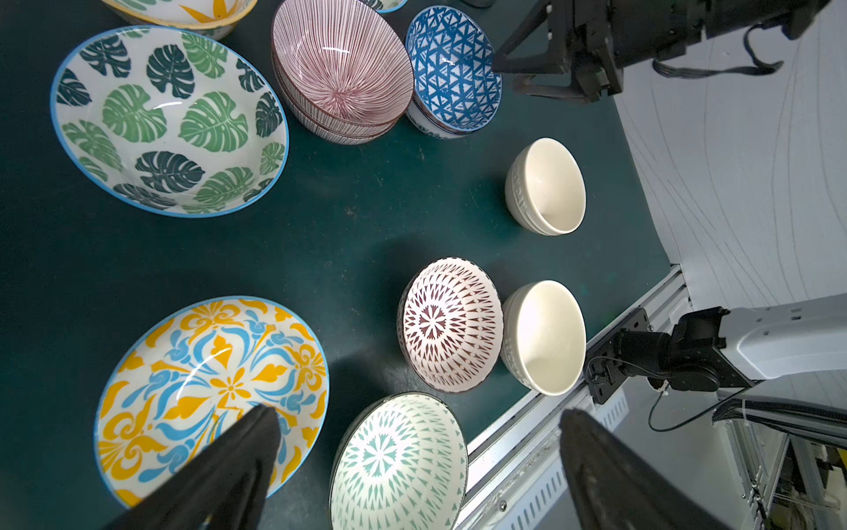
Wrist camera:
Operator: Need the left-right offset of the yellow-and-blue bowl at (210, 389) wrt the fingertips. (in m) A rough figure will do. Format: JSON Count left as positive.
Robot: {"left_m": 0.15}
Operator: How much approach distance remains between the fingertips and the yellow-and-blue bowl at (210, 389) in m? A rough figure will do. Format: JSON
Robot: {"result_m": 0.09}
